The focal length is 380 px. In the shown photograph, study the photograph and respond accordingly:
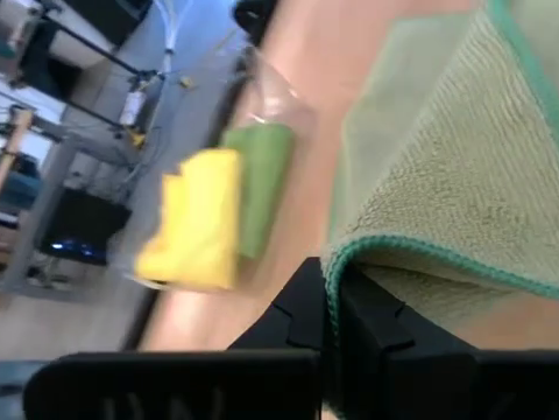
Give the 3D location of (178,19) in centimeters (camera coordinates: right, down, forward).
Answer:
(-98.8, -187.2, 371.4)

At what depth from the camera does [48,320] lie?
334.7 centimetres

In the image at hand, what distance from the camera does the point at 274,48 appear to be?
0.56 metres

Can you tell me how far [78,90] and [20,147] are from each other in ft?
4.25

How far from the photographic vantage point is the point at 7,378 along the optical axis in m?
2.46

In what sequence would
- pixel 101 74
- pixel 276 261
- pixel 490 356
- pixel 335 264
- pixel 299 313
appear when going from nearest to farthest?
pixel 490 356 < pixel 299 313 < pixel 335 264 < pixel 276 261 < pixel 101 74

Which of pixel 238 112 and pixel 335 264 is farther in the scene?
pixel 238 112

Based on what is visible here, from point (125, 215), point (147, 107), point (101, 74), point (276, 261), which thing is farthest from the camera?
point (101, 74)

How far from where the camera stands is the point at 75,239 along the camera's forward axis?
9.126 ft

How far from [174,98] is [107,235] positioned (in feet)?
4.00

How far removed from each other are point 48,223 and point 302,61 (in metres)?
2.74

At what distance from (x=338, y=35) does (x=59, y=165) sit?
2966 millimetres

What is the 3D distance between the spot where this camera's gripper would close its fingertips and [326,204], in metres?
0.28

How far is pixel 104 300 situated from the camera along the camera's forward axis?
2.75m

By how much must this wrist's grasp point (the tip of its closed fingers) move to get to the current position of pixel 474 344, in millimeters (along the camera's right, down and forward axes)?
(118, 70, 137)

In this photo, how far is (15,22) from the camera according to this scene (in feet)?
10.09

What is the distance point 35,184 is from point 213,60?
5.366ft

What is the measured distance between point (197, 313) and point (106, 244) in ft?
9.05

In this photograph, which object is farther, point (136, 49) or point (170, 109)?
point (136, 49)

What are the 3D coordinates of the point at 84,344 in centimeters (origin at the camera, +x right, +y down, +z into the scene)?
(-140.6, 97.1, 271.6)

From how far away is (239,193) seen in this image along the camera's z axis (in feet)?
1.38

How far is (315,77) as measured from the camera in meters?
0.47

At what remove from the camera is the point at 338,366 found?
0.09m

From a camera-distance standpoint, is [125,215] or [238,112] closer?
[238,112]

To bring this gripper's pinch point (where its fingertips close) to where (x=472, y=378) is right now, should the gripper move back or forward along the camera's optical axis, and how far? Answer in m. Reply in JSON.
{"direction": "back", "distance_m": 0.072}

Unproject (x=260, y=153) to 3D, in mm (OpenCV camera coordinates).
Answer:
(-22, -65, 437)

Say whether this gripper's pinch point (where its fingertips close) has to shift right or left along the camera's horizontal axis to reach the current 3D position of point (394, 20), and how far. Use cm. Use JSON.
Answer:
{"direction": "right", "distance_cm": 11.2}
